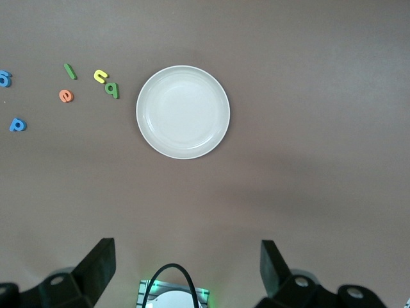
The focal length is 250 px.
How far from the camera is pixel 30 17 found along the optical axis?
492 millimetres

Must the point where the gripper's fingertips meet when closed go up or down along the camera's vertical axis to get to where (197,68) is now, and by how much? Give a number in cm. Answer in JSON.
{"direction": "up", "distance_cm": 23.5}

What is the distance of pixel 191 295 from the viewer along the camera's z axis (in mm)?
685

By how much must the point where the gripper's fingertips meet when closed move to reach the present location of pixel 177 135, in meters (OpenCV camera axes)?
(-0.054, -0.105, 0.398)

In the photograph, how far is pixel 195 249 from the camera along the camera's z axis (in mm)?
656

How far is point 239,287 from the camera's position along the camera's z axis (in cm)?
69.4

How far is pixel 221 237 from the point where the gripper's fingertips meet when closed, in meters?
0.509

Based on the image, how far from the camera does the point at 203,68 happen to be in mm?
525

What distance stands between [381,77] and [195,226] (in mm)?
549

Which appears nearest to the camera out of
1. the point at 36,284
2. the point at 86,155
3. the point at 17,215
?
the point at 86,155

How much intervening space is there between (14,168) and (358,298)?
2.338 feet

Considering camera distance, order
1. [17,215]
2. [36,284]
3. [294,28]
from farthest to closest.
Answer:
1. [36,284]
2. [17,215]
3. [294,28]

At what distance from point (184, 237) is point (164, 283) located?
16.4cm

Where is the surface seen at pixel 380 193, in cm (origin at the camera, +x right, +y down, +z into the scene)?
(43.5, 9.8, 61.5)

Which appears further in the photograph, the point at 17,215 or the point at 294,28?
the point at 17,215

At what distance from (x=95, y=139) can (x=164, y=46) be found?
25.8 centimetres

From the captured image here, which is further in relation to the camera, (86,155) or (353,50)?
(86,155)

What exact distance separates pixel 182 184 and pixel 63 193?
0.295m

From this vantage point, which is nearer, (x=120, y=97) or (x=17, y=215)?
(x=120, y=97)

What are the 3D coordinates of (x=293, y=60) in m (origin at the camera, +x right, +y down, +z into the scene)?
(0.185, -0.200, 0.523)

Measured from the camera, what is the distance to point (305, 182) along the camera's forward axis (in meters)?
0.604

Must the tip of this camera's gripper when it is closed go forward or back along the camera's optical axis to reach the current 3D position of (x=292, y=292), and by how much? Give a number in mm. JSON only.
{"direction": "back", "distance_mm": 65}

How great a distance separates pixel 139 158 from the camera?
582 mm

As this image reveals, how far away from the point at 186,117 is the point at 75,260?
1.624 ft

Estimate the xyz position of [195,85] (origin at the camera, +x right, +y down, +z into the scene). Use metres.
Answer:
(-0.023, -0.149, 0.529)

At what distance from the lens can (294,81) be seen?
53.6 centimetres

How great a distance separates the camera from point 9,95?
1.755 feet
